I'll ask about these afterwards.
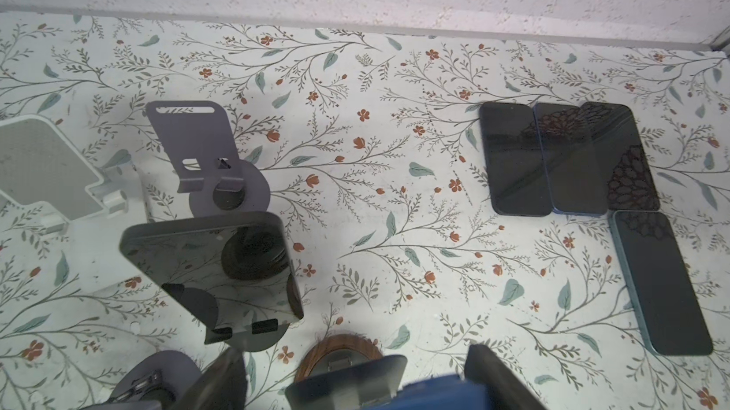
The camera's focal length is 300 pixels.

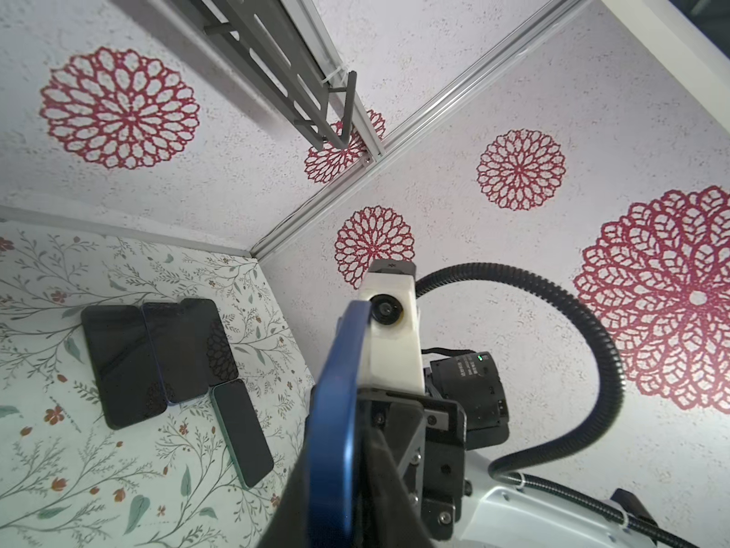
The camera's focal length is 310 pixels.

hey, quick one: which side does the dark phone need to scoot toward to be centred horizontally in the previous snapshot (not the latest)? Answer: left
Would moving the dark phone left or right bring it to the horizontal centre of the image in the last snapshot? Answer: right
